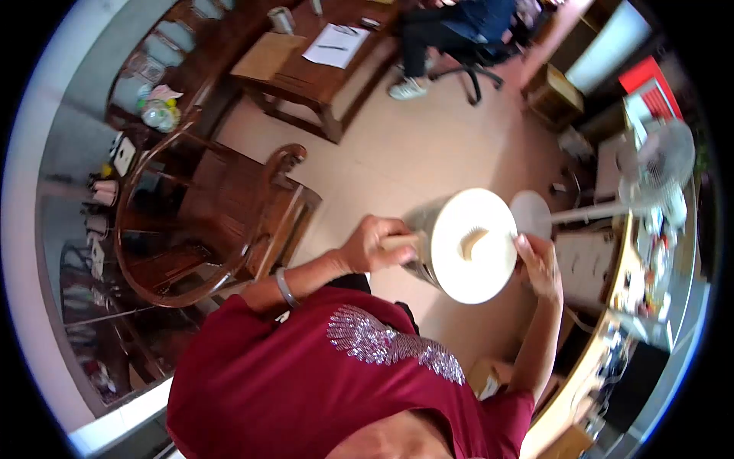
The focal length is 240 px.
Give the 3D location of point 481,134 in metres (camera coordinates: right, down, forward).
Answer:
(0.799, -0.583, 1.303)

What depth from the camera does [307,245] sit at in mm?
1274

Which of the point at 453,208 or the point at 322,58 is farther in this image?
the point at 322,58

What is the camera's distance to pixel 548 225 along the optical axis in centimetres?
120.5

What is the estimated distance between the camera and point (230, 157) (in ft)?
3.302

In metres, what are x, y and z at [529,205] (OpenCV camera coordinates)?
(1.131, -0.127, 1.258)

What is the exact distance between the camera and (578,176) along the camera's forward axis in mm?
1130

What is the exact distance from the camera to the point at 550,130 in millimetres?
1193

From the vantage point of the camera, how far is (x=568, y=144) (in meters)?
1.163

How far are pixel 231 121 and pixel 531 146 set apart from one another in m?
2.152

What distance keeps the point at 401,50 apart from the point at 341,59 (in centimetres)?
54.2

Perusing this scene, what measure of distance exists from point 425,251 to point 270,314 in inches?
9.18

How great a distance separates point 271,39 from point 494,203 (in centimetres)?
127.7

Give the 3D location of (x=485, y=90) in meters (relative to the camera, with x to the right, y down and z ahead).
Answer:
(0.878, -0.926, 1.258)

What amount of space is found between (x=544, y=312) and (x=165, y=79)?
2.226m

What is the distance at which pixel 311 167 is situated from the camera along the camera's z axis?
1.314 m

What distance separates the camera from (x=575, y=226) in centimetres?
106.2

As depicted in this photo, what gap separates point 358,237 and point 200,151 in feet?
3.750

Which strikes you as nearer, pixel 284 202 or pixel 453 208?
pixel 453 208

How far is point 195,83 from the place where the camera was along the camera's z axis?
111.9cm
